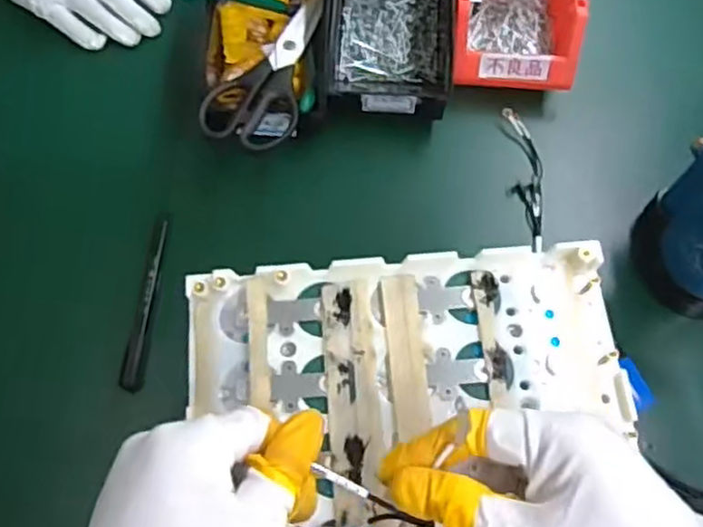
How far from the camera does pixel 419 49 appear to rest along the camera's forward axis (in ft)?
2.080

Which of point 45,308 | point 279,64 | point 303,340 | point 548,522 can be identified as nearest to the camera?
point 548,522

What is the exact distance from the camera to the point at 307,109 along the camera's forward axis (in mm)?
558

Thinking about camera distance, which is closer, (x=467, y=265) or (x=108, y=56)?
(x=467, y=265)

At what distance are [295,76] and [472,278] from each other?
0.286 m

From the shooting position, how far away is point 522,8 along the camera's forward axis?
618 mm

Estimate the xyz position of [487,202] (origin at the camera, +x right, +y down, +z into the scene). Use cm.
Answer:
(12.0, -5.3, 59.7)

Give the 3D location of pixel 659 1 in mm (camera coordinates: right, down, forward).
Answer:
(360, -306, 796)

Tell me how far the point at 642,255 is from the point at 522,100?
6.94 inches

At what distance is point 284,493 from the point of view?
0.932 ft

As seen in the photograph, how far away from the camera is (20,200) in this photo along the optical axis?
0.620 m

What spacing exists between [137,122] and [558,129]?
560mm

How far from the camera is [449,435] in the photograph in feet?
0.981

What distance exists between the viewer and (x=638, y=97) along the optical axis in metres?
0.852

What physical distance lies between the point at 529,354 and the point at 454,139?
0.280 m

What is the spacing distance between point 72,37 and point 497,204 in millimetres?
417

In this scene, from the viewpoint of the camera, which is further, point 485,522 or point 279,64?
point 279,64

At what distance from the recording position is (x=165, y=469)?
27.6cm

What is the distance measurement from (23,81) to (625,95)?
0.691 m

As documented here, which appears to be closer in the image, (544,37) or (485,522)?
(485,522)

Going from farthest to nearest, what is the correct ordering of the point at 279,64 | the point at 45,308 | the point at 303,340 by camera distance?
the point at 45,308 > the point at 279,64 > the point at 303,340

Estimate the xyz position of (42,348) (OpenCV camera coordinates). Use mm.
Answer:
(-293, 80, 649)

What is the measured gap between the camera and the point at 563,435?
277 mm
